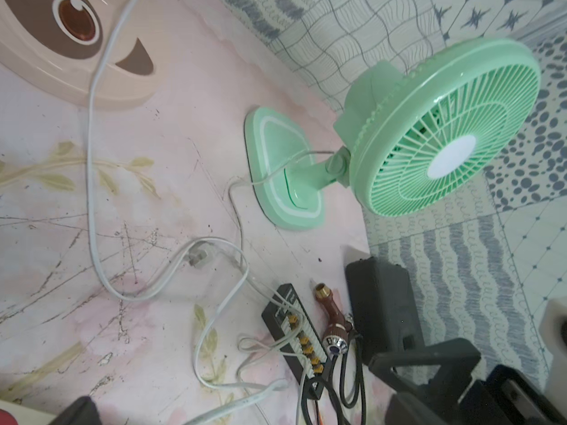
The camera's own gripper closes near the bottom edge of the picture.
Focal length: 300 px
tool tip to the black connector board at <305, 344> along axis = 0.259 m.
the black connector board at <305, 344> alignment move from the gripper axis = 0.087 m right, 0.228 m down.
